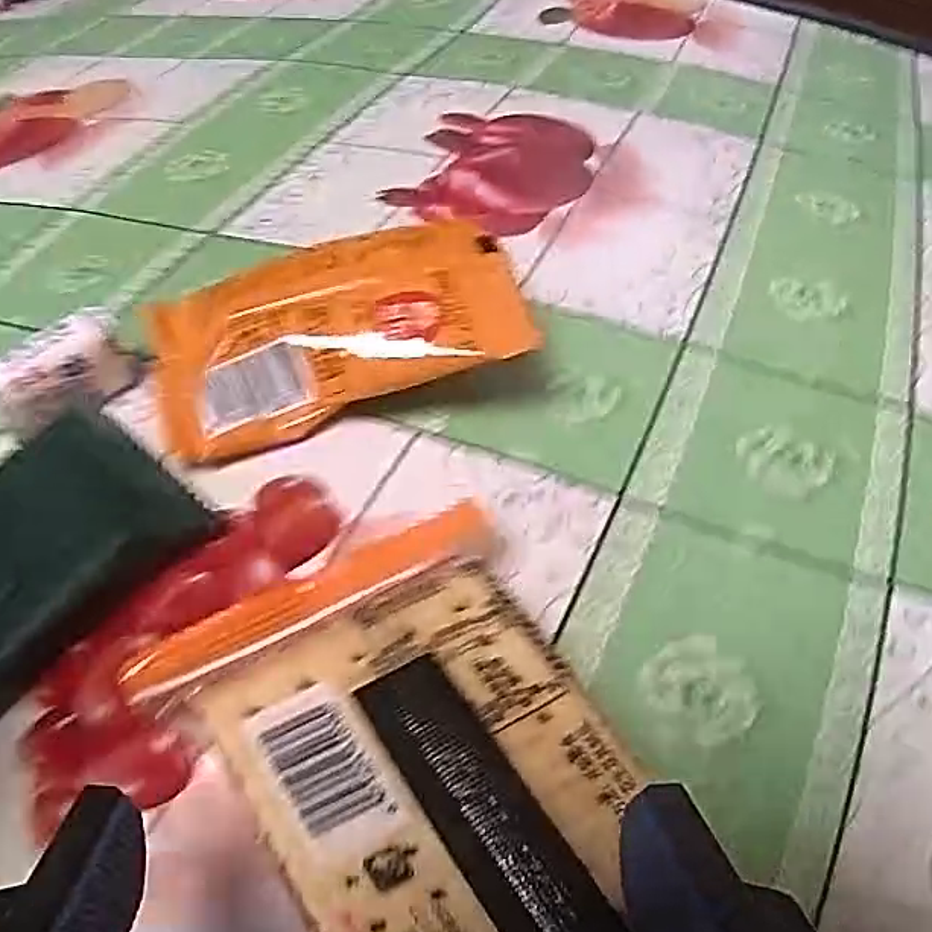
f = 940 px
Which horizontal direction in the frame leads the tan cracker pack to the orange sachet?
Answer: Left
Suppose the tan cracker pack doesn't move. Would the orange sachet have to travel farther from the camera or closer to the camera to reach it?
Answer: Closer
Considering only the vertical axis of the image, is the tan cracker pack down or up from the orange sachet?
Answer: Down
